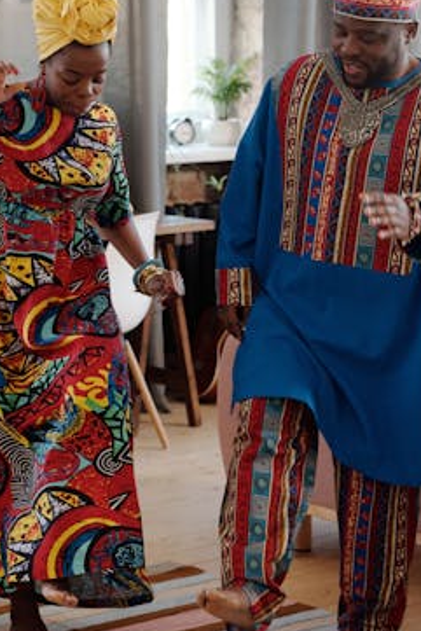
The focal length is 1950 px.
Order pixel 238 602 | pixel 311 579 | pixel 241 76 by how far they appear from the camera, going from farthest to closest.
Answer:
pixel 241 76
pixel 311 579
pixel 238 602

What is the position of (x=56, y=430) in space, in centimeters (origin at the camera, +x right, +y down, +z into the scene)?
(-31, 23, 392)

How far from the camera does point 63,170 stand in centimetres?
385

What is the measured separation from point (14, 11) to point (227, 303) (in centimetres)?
282

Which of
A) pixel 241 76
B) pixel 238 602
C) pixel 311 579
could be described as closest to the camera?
pixel 238 602

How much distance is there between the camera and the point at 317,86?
3.90m

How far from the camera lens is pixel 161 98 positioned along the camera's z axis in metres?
6.83

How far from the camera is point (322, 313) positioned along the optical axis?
3.85m

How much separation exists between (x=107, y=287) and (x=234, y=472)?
0.47m

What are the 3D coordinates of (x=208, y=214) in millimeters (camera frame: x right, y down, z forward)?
(-7, -371, 7125)

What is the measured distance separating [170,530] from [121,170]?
4.68 ft

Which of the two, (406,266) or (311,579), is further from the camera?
(311,579)

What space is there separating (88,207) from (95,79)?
260 mm

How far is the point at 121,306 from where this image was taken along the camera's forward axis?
5.80 metres

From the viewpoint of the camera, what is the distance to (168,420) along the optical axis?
6.77 metres

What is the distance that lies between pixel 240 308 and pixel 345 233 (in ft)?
0.94

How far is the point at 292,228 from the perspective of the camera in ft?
12.7

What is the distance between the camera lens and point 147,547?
498 cm

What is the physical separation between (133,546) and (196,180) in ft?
11.4

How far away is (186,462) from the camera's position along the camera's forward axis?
6.05 m

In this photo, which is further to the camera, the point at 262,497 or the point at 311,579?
the point at 311,579

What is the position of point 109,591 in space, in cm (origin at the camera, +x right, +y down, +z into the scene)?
(-20, 55, 394)

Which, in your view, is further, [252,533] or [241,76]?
[241,76]
